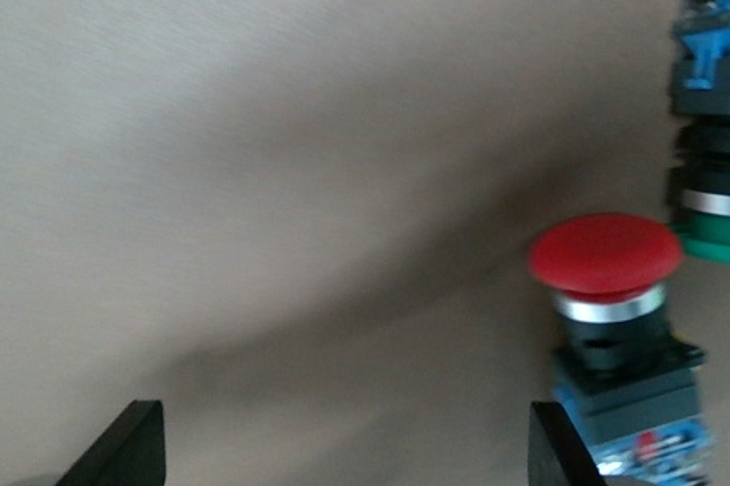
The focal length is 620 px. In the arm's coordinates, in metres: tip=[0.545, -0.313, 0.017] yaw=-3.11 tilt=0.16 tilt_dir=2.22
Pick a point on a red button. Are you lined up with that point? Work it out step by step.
Red button: pixel (603, 258)
Spot straight below the gripper: (346, 372)
Gap right in the picture: about 0.068 m
Gap up in the picture: about 0.040 m
Picture right, in the arm's axes = (cos(yaw), sin(yaw)) = (cos(-3.11), sin(-3.11)) = (-1.000, -0.032)
Picture up, in the arm's axes = (-sin(yaw), cos(yaw)) = (0.032, -1.000)
Move = gap right * picture right + gap up * picture up = 0.068 * (-1.000, -0.032) + 0.040 * (0.032, -1.000) = (-0.067, -0.042) m
Goal = tip + move = (0.545, -0.313) + (-0.067, -0.042) = (0.478, -0.355) m
Distance to move = sqrt((-0.067)^2 + (-0.042)^2) = 0.079 m
Lined up (within 0.02 m)? 0.079 >= 0.02, so no
